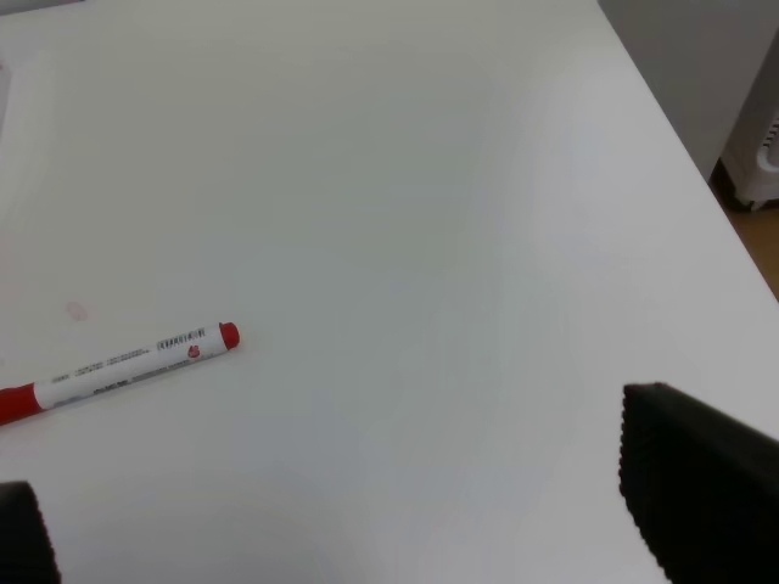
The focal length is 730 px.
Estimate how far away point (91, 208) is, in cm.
48.5
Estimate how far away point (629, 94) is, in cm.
52.9
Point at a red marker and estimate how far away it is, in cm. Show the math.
Location: (117, 365)
Edges: (113, 358), (122, 386)
Size in the image = sqrt((122 - 113)^2 + (386 - 358)^2) = 29 px
Physical size: about 1.6 cm
Distance = focal length * physical size / size in the image = 730 * 1.6 / 29 = 40.3 cm
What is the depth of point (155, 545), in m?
0.344
